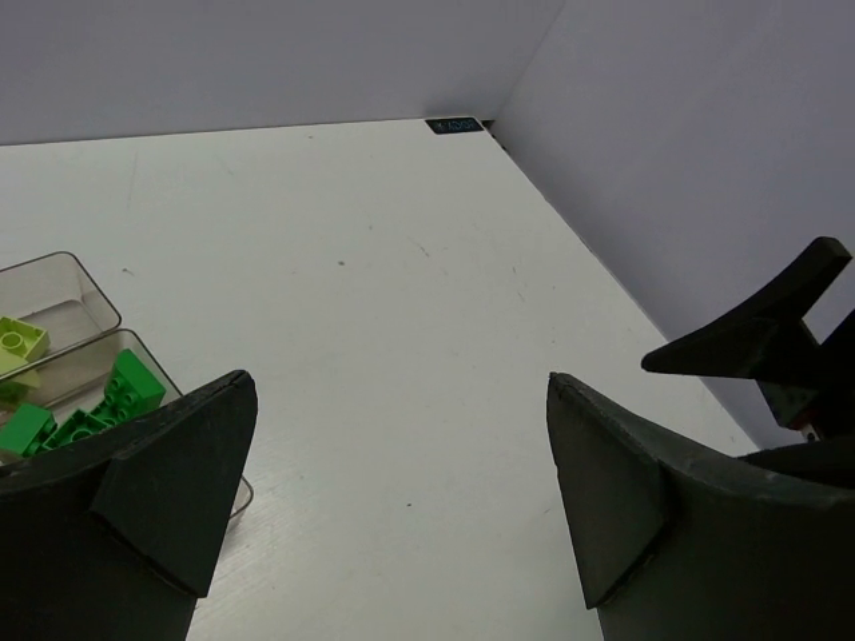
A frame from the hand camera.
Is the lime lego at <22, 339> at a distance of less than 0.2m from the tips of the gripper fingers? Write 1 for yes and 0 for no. 0
